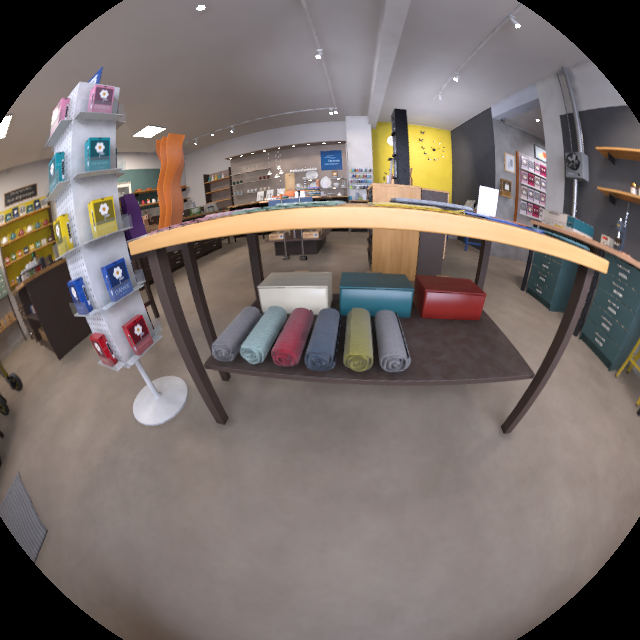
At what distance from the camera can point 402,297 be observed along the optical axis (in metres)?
0.91

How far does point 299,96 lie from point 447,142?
167.21 inches

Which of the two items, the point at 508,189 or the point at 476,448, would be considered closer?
the point at 476,448

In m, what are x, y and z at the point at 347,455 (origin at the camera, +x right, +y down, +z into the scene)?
(0.103, 0.506, 0.737)

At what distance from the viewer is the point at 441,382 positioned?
0.62m

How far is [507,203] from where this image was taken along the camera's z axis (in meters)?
3.03

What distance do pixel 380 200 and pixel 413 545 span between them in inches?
94.51

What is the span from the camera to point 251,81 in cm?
215.5

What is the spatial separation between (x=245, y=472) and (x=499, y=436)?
1.06m

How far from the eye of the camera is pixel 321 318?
84.0 cm

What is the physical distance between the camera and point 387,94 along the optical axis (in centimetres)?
276.9

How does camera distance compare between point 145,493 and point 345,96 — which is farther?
point 345,96

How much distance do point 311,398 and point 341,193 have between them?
19.047ft

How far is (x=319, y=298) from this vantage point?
974 mm

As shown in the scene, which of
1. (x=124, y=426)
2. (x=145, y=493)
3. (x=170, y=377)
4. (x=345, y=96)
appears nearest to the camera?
(x=145, y=493)

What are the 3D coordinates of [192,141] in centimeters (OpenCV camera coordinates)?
(-368.3, -515.6, 434.8)

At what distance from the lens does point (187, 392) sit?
39.66 inches

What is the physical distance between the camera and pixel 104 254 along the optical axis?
541 millimetres

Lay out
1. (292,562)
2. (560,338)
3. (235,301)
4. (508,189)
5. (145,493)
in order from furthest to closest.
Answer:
(508,189) > (235,301) > (145,493) > (560,338) > (292,562)

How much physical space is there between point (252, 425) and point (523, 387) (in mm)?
1430

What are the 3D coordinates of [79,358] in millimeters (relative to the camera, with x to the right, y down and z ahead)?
(-2224, 356, 1215)

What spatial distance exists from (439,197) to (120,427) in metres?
3.01

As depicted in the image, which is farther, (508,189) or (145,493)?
(508,189)
